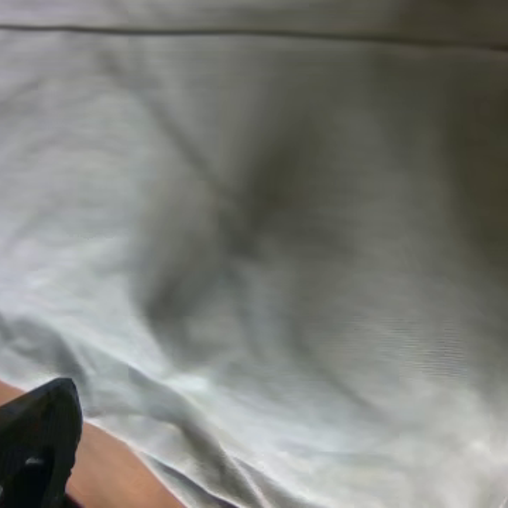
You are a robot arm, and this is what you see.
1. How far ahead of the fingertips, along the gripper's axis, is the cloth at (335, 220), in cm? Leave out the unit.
2.2
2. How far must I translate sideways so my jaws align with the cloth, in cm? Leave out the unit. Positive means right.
0.7
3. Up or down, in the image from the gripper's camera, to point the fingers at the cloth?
up
